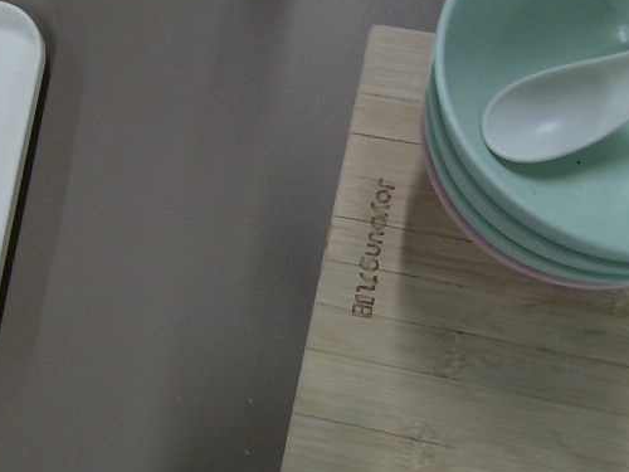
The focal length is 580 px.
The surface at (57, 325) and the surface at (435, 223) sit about 21.0 centimeters from each other.
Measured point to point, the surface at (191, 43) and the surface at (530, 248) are 23.2 centimeters apart.
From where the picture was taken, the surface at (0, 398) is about 31.6 centimeters away.
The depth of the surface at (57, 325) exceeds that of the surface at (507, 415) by 4.7 centimeters.
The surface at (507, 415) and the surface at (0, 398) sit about 26.2 centimeters from each other.
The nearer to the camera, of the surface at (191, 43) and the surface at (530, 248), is the surface at (530, 248).
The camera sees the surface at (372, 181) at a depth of 29.6 centimeters.
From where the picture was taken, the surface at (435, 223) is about 29.0 centimeters away.
